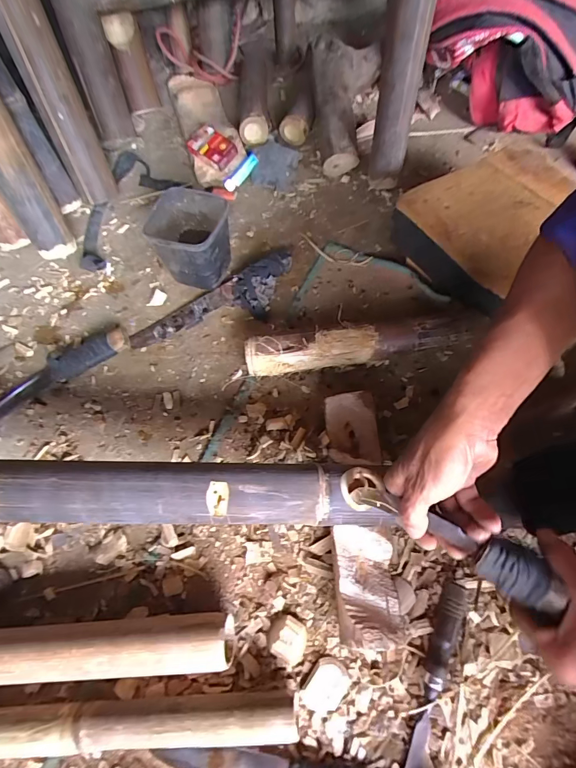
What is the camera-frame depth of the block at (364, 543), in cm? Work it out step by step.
Opposite edges: (345, 393), (374, 650)
Physical span across the view ≈ 33.2 cm
Span in pixels = √((374 − 345)² + (650 − 393)²) = 259 px
Focal length ≈ 380 px
Distance from the camera = focal length × physical span ÷ span in pixels = 380 × 33.2 ÷ 259 = 48.7 cm
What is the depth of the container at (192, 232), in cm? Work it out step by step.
Opposite edges: (187, 188), (187, 286)
Physical span across the view ≈ 16.9 cm
Span in pixels = 286 − 188 = 98 px
Distance from the camera = focal length × physical span ÷ span in pixels = 380 × 16.9 ÷ 98 = 65.5 cm
